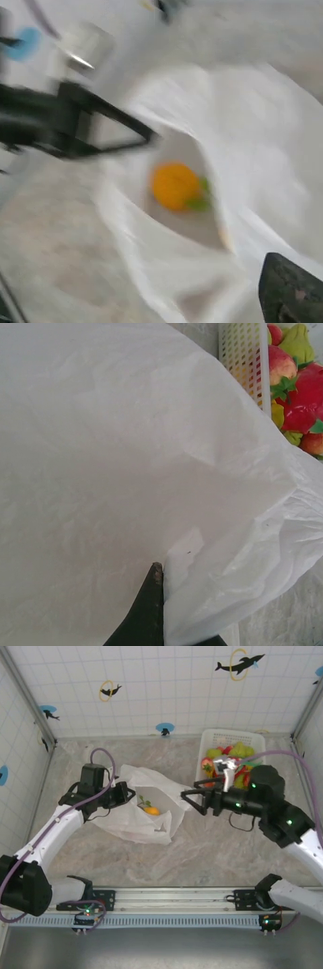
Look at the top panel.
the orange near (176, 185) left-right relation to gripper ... Right.
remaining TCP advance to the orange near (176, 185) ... 34.2 centimeters.
